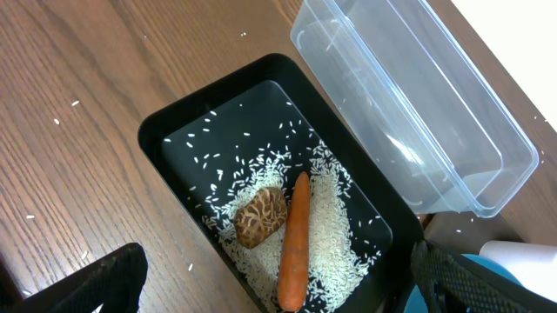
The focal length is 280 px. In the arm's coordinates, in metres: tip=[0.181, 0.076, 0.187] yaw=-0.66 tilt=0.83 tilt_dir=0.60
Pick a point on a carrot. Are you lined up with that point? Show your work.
Carrot: pixel (294, 256)
Going straight down, the gripper lands at: (213, 252)
Offset right in the image ~ 0.073 m
Offset up in the image ~ -0.004 m
Image right, in the arm's axes = (cos(yaw), sin(yaw)) = (cos(-0.66), sin(-0.66)) = (0.790, -0.613)
Image up, in the arm's axes = (-sin(yaw), cos(yaw)) = (0.613, 0.790)
Move = offset right * image right + offset up * image up = 0.073 * (0.790, -0.613) + (-0.004) * (0.613, 0.790) = (0.055, -0.048) m
Target = tip + move = (0.181, 0.076) + (0.055, -0.048) = (0.236, 0.028) m
Distance to move = sqrt(0.055**2 + (-0.048)**2) = 0.073 m
Lined up (within 0.02 m)? 0.073 >= 0.02, so no
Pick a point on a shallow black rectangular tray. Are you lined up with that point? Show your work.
Shallow black rectangular tray: pixel (267, 83)
Going straight down, the gripper lands at: (213, 252)
Offset right in the image ~ 0.049 m
Offset up in the image ~ 0.196 m
Image right, in the arm's axes = (cos(yaw), sin(yaw)) = (cos(-0.66), sin(-0.66)) = (0.790, -0.613)
Image up, in the arm's axes = (-sin(yaw), cos(yaw)) = (0.613, 0.790)
Move = offset right * image right + offset up * image up = 0.049 * (0.790, -0.613) + 0.196 * (0.613, 0.790) = (0.159, 0.125) m
Target = tip + move = (0.181, 0.076) + (0.159, 0.125) = (0.340, 0.201) m
Distance to move = sqrt(0.159**2 + 0.125**2) = 0.202 m
Lined up (within 0.02 m)? 0.202 >= 0.02, so no
